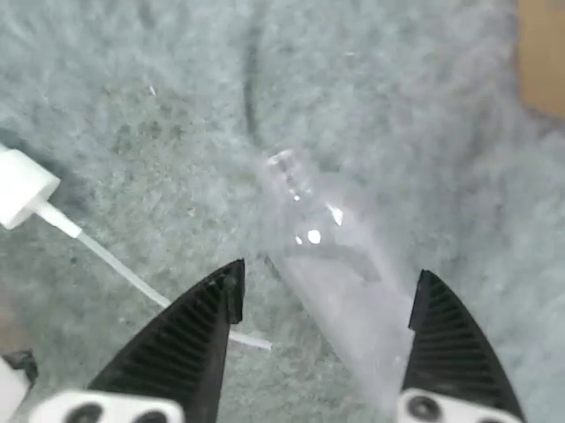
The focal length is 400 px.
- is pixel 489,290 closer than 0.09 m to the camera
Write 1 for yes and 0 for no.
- 0
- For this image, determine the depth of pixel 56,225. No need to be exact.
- 15 cm
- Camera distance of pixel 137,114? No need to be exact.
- 14 cm
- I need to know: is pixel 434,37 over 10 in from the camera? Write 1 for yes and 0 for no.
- 0
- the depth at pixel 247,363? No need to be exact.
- 19 cm
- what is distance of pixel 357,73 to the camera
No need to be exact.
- 14 cm
